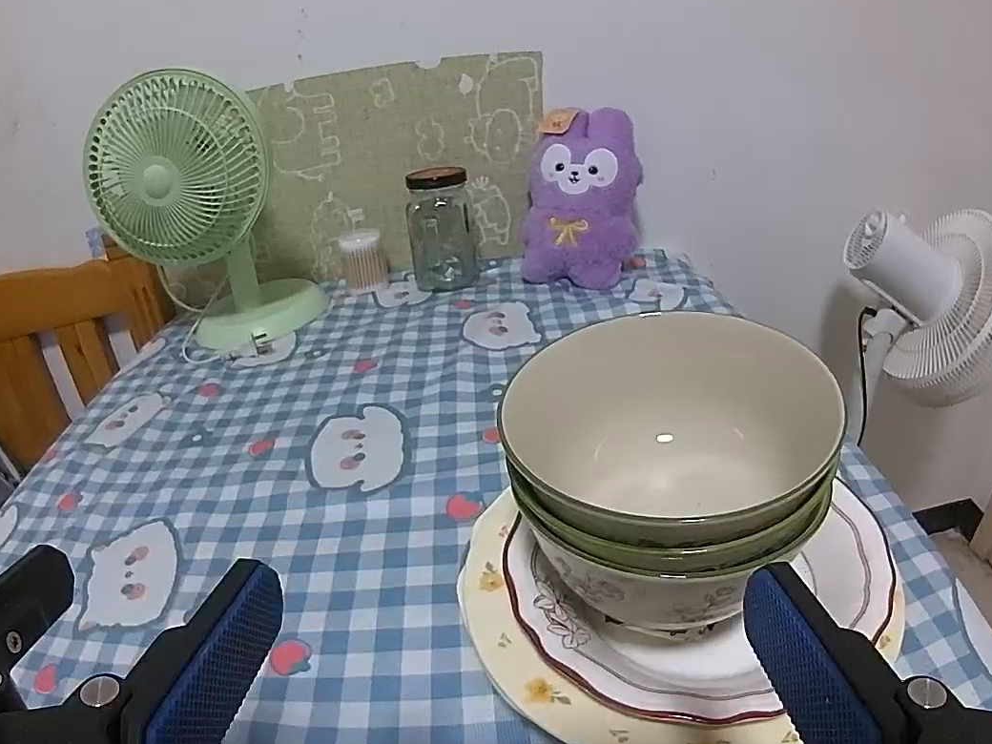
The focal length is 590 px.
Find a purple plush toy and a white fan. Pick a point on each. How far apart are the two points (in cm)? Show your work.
Purple plush toy: at (576, 231), depth ≈ 63.5 cm
White fan: at (953, 287), depth ≈ 59.0 cm
Offset across the image ≈ 49.9 cm
Depth offset = 63.5 − 59.0 = 4.5 cm
Straight-line distance = √(offset across the image² + depth offset²) = √(49.9² + 4.5²) = 50.1 cm
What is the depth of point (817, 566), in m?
0.240
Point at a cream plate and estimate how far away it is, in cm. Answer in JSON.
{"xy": [709, 679], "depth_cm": 21.0}
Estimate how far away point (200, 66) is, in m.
0.593
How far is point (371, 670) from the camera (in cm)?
25.9
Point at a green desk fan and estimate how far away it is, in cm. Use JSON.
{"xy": [174, 167], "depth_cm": 46.2}
